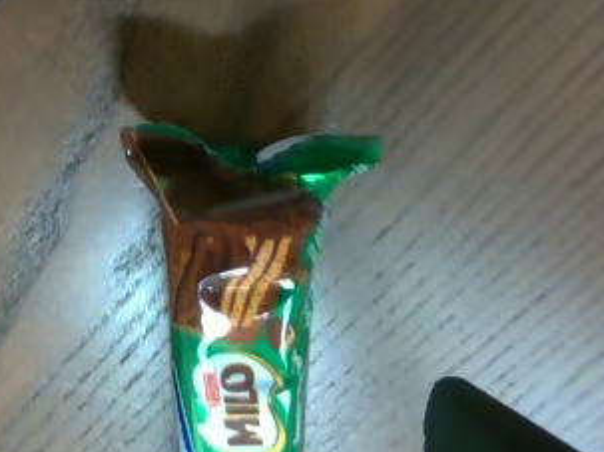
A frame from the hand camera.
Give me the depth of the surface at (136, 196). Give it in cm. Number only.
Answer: 11.3
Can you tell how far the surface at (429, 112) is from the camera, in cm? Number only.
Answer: 11.7
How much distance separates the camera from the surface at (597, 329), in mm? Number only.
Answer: 153
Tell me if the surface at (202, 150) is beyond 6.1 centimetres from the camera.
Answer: Yes
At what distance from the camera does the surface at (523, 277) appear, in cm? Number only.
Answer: 14.1
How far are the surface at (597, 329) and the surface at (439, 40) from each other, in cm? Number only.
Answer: 7.8
